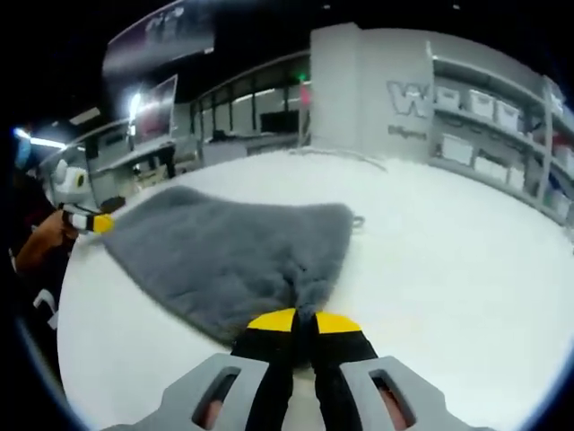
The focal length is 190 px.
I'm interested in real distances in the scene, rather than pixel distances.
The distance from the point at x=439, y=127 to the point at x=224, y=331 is 268.5 centimeters.
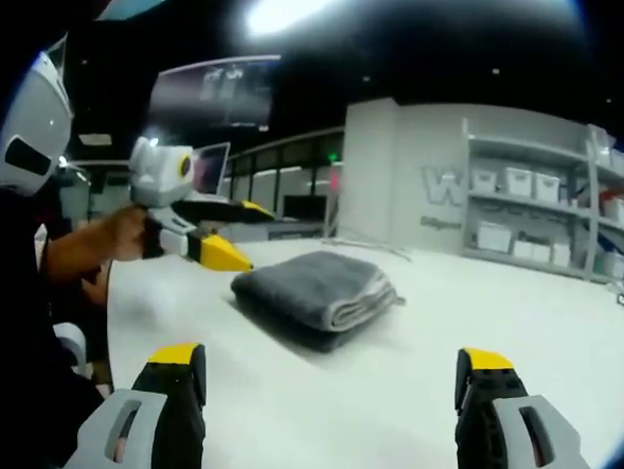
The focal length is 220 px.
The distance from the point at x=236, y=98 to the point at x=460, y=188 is 256.6 centimeters.
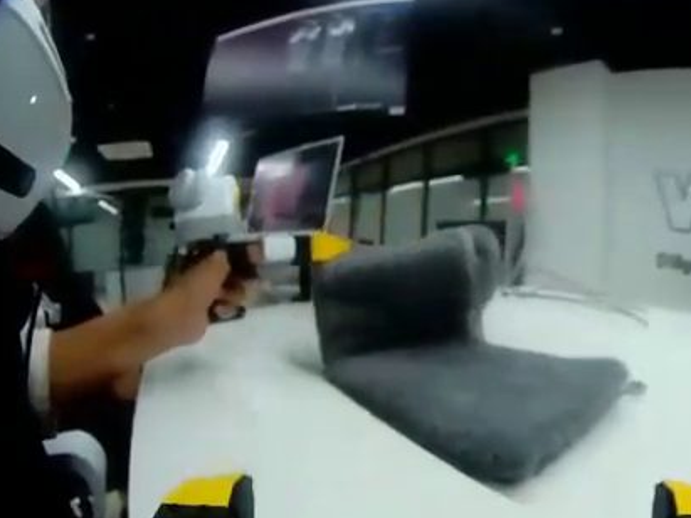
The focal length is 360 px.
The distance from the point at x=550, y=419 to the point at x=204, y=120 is 105.3 centimeters.
